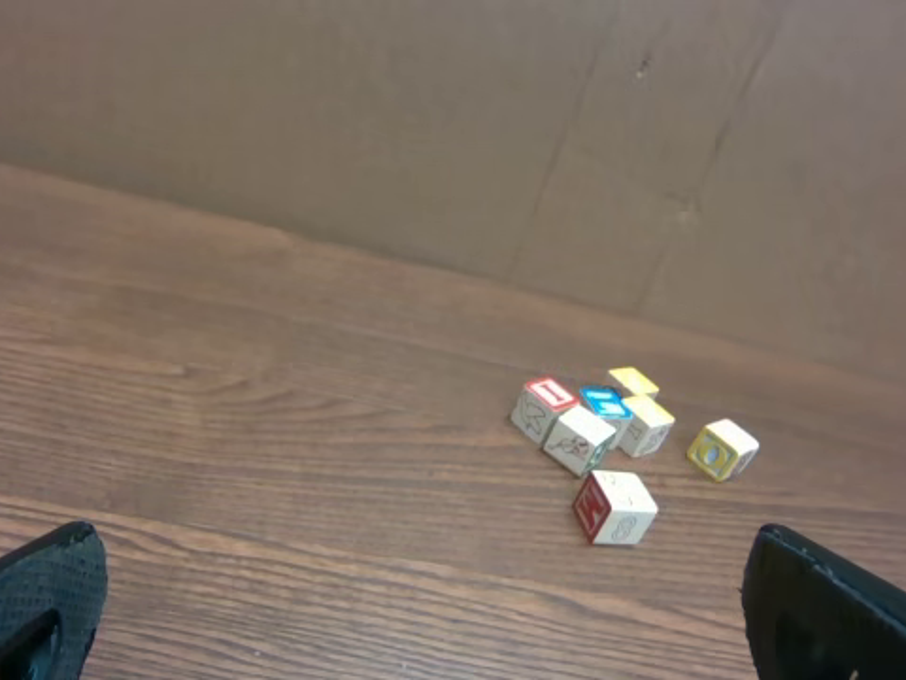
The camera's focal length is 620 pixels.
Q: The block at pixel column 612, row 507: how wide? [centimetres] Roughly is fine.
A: ~4 centimetres.
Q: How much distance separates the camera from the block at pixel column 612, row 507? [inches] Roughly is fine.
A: ~13 inches.
